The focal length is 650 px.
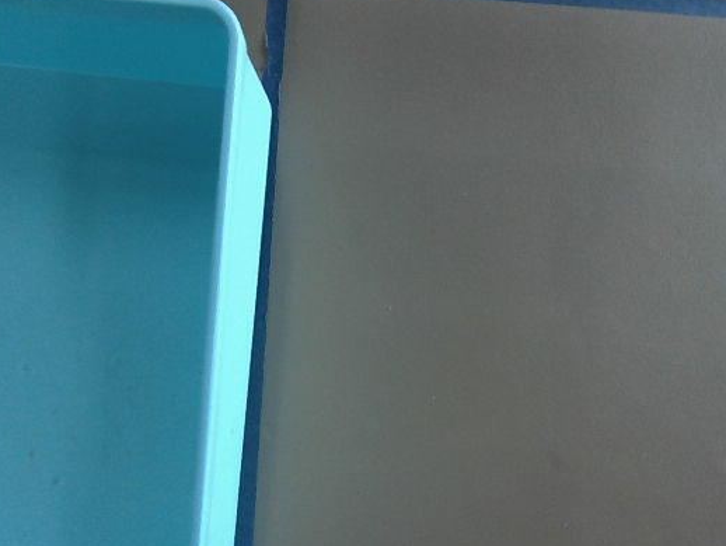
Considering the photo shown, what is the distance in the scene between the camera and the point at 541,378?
0.333 meters

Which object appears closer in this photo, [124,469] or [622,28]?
[622,28]

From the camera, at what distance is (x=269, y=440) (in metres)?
0.341

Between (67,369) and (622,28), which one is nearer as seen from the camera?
(622,28)

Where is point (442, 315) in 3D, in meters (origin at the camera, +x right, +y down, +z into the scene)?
(0.041, 0.022, 0.333)

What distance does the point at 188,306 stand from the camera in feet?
1.107

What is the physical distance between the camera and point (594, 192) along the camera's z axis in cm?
32.6

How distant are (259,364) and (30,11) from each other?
7.26 inches

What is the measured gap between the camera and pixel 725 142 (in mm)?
321

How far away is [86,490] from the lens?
34.5 centimetres

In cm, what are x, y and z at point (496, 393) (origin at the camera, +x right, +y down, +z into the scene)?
(7.0, 6.3, 33.4)

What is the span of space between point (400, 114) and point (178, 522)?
0.242m

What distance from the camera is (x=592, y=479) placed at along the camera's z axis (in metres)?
0.334

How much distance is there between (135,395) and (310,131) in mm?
164

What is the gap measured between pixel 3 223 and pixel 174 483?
16.0cm

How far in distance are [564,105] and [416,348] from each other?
0.144 metres

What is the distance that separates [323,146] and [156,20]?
10.9 centimetres

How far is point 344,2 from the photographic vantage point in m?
0.326

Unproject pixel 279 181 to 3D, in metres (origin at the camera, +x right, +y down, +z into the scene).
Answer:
(-0.042, -0.046, 0.334)

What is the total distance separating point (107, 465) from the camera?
344 mm
